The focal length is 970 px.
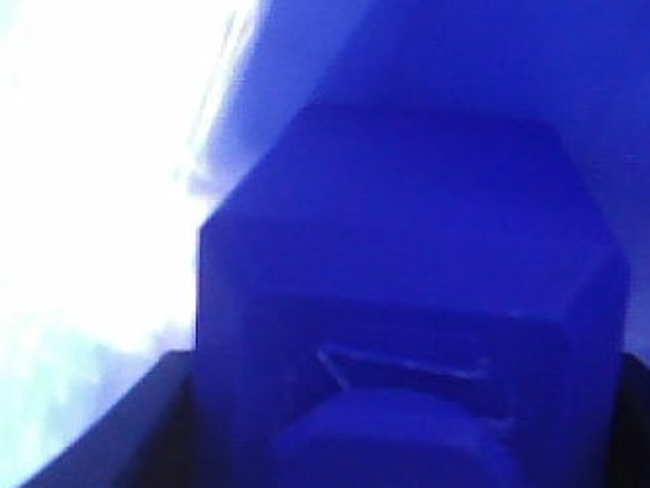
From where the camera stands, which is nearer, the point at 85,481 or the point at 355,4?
the point at 85,481

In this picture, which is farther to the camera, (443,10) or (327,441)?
(443,10)

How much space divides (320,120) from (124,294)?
0.161 ft

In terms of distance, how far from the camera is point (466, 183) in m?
0.106

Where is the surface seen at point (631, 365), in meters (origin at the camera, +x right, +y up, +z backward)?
(0.034, -0.014, -0.107)

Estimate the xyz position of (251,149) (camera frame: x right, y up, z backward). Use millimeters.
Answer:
(-13, 16, -170)

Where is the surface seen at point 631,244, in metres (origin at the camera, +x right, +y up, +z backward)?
(0.052, 0.000, -0.163)

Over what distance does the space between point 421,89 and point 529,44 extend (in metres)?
0.020

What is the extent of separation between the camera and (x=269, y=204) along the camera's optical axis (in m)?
0.101

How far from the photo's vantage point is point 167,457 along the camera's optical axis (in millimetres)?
102

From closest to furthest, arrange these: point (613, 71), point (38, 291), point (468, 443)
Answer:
point (468, 443), point (613, 71), point (38, 291)

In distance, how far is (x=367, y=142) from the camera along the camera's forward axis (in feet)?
0.419

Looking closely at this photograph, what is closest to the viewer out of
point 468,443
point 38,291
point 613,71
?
point 468,443

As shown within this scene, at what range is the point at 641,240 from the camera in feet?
0.534

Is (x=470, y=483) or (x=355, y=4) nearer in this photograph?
(x=470, y=483)

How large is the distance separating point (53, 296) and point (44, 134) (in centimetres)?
2.9

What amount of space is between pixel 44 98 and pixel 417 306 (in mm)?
104

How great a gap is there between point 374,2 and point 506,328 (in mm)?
89

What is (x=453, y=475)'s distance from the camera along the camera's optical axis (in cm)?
8.8

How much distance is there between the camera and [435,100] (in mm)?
165

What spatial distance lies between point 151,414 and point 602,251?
50 mm

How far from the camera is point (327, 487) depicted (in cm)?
9.1

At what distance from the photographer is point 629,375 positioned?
10.5cm
